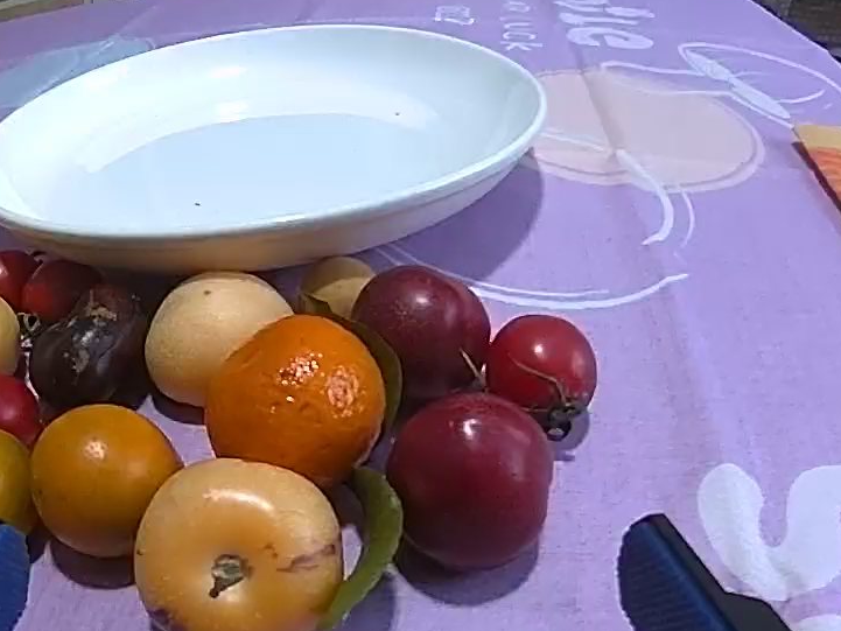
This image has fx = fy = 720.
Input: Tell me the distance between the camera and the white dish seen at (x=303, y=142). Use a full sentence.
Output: Seen from the camera, the white dish seen at (x=303, y=142) lies at a depth of 34.1 cm.
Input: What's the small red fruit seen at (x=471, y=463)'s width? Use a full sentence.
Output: The small red fruit seen at (x=471, y=463) is roughly 3.5 cm across.
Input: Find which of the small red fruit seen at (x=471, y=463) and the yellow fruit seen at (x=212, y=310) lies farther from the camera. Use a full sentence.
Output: For the small red fruit seen at (x=471, y=463) versus the yellow fruit seen at (x=212, y=310), the deeper object is the yellow fruit.
